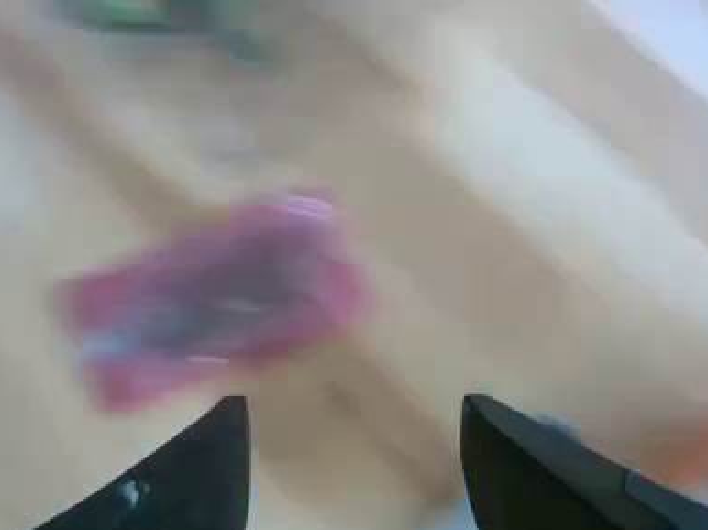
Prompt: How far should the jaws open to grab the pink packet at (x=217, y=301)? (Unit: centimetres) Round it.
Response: 6 cm

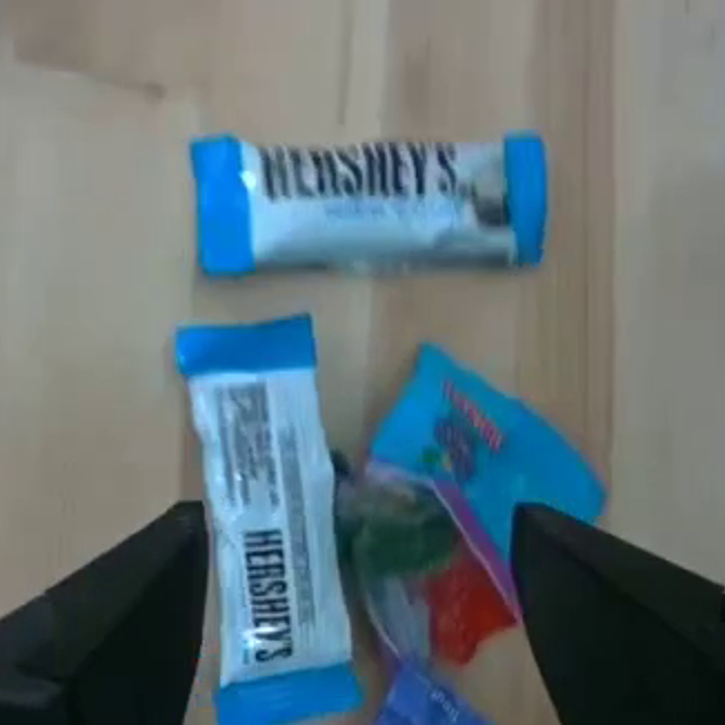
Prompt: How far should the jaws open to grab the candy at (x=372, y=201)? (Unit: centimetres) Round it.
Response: 3 cm

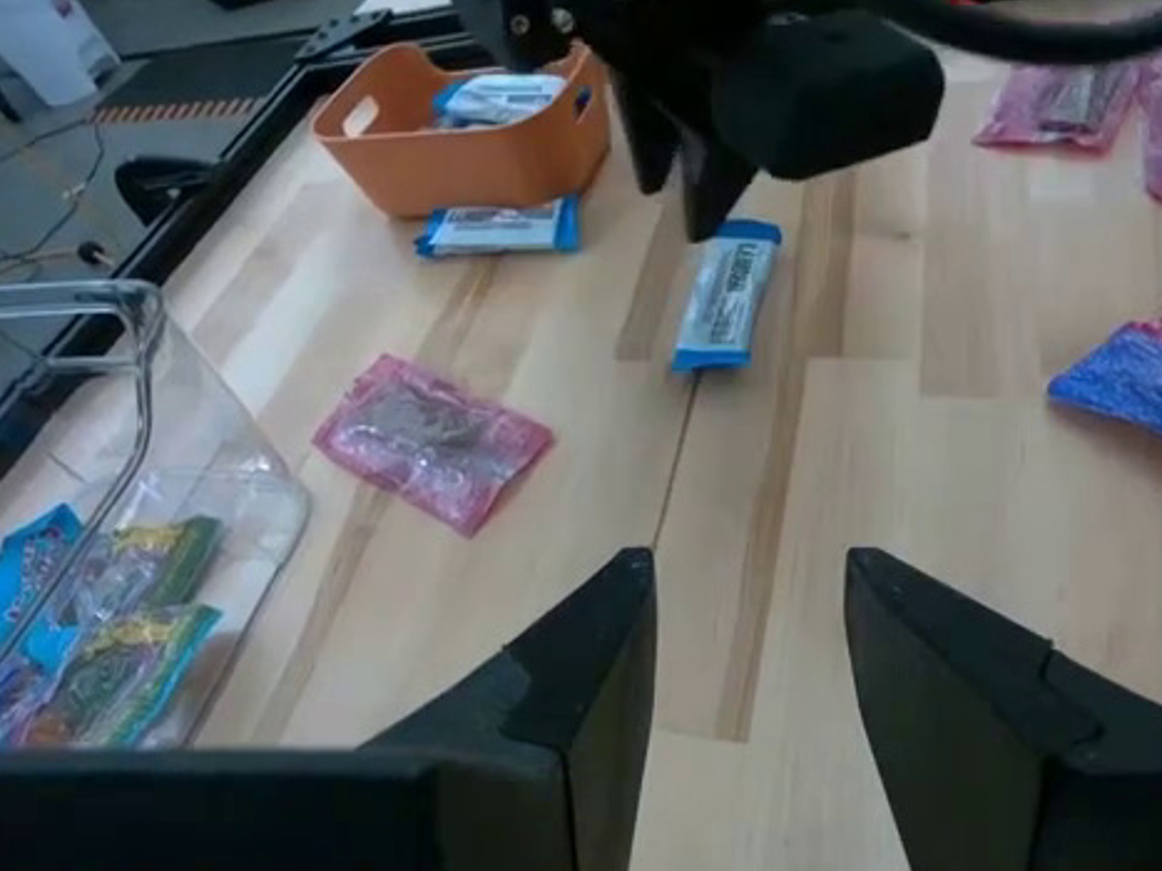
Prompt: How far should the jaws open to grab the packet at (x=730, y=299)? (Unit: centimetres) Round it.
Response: 3 cm

